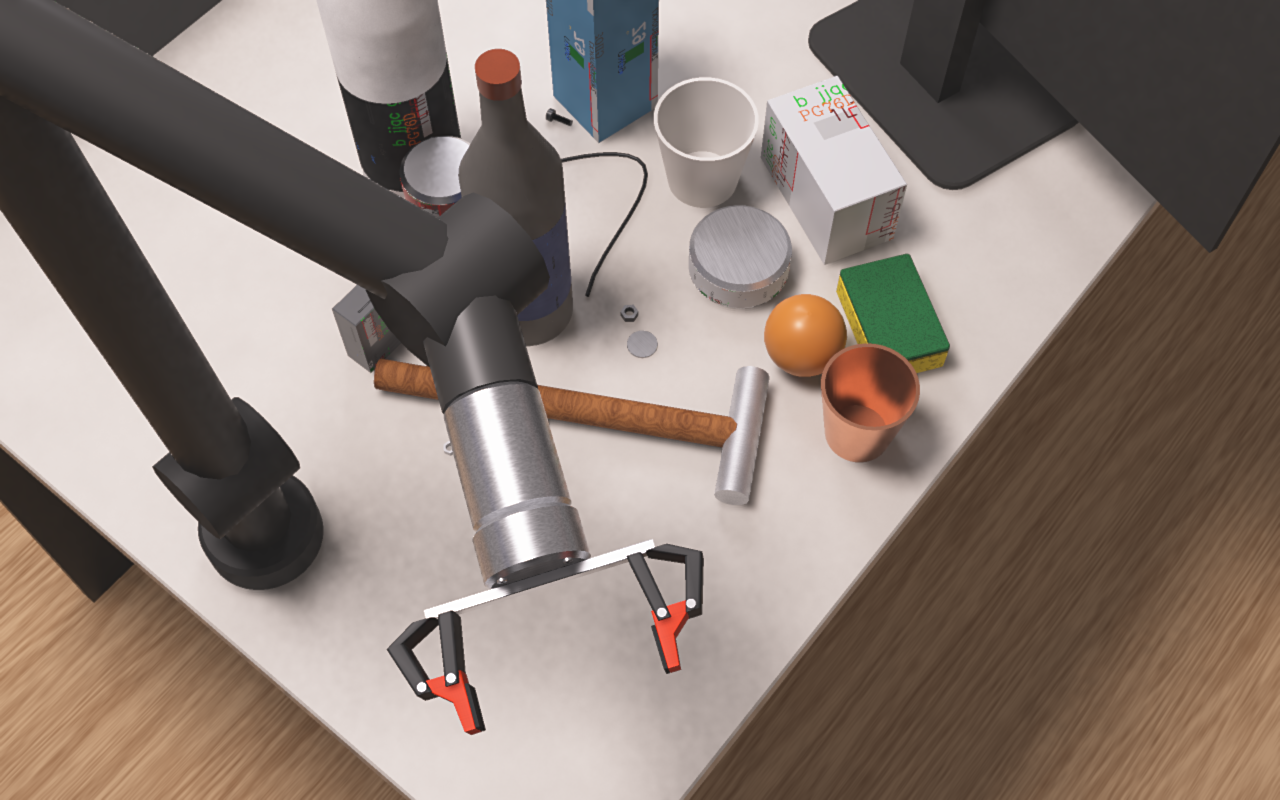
Measured point to point, the cup at (866, 400) and the can at (739, 256) are 158mm apart.
Of pixel (1279, 793) and the can at (739, 256), the more remote from the camera is pixel (1279, 793).
The distance separating pixel (442, 466) and the ball at (804, 334) is roughly 302mm.
The Euclidean distance from pixel (1279, 793) to pixel (524, 298) measures 1330mm.
Relative to the camera, the ball at (804, 334) sits at a depth of 1173mm.
